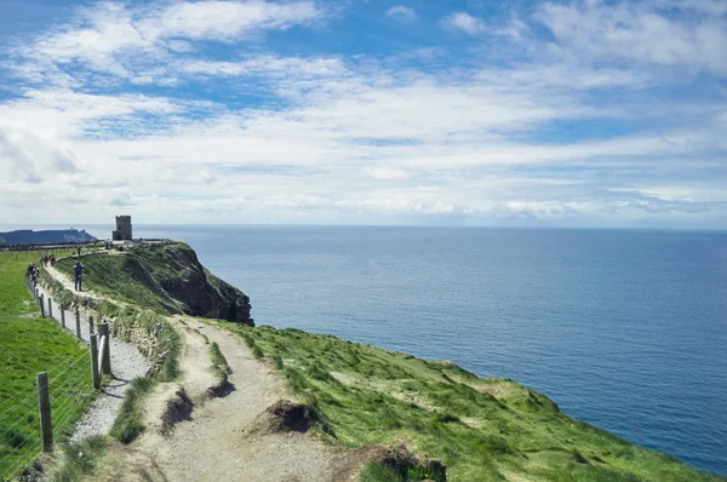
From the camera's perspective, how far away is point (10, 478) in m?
13.4

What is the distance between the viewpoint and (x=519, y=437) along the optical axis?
96.7 feet

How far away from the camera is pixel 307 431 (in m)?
19.8

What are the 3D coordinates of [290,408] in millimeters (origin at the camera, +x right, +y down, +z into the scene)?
(-2942, 6735, 20125)

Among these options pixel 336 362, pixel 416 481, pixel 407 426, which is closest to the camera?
pixel 416 481

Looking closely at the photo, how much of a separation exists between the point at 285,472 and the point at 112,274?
61.8m

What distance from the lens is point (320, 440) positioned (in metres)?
19.2

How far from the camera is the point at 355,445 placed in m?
19.9

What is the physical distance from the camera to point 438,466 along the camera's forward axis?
18.4 meters

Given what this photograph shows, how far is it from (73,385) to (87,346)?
10.1m

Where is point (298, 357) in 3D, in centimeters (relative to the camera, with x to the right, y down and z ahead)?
(-482, 869, 3725)

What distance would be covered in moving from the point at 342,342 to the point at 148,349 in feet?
91.7

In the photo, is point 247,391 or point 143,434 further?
point 247,391

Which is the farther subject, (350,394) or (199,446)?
(350,394)

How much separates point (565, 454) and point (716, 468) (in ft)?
110

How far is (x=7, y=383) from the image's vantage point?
2245cm

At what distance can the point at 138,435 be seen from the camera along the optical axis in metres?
18.2

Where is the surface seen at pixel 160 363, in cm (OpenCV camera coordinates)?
(-1119, 678, 2764)

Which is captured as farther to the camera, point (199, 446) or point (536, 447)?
point (536, 447)

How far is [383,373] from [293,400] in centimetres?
1909

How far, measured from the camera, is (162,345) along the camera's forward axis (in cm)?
3078

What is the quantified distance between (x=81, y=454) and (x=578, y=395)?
6822 cm

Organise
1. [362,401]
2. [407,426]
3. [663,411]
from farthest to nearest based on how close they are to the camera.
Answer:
[663,411] > [362,401] > [407,426]
